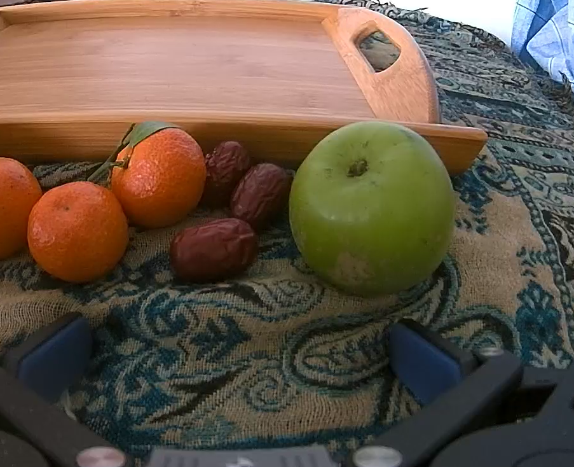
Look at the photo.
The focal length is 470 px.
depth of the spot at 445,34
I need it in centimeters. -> 48.4cm.
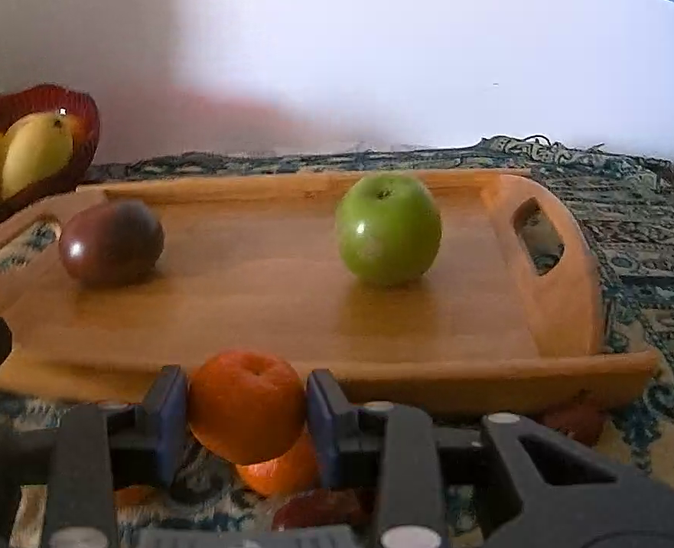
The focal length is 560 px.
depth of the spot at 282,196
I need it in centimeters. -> 45.0cm.
